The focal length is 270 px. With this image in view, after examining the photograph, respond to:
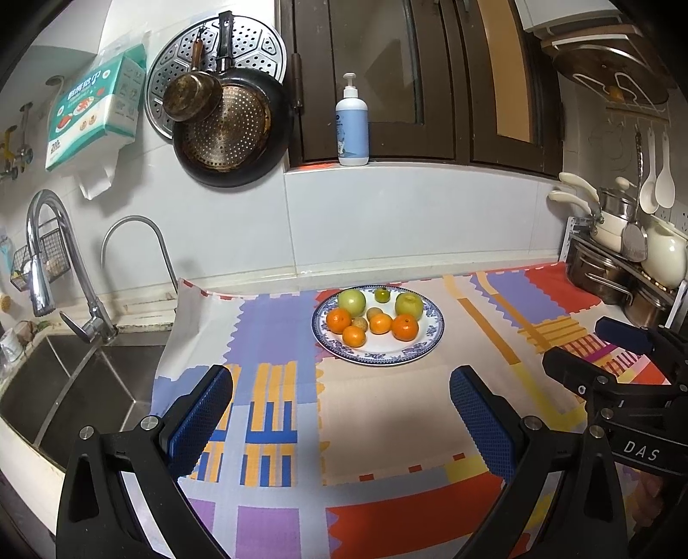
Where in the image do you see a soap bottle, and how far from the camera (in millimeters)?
(353,125), 405 millimeters

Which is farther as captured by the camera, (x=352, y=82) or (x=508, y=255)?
(x=508, y=255)

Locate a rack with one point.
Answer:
[631, 268]

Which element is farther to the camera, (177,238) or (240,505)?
(177,238)

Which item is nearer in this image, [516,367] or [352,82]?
[516,367]

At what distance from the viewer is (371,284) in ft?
1.752

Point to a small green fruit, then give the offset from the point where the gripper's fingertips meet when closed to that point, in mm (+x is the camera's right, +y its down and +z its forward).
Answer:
[381,295], offset (75, -29, 356)

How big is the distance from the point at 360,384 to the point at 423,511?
18.5 centimetres

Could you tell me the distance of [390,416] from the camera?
0.282m

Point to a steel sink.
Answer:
[65,387]

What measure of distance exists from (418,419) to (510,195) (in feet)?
1.702

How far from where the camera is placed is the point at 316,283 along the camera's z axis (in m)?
0.533

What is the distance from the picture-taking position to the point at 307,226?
0.489 metres

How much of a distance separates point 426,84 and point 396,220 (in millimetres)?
326

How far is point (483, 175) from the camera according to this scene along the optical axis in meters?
0.459

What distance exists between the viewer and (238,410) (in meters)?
0.296

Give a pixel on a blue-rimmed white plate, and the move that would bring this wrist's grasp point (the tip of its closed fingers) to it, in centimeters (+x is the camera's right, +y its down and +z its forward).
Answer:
(424, 346), offset (12.2, 4.5, 23.8)

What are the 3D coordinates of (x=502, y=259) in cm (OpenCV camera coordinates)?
(39.0, -7.8, 54.9)

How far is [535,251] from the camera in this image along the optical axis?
562mm

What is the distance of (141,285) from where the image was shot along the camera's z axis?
1.657ft

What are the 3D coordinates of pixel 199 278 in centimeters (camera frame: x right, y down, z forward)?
(-30.7, -3.0, 51.6)

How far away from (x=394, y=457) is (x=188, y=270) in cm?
52.0
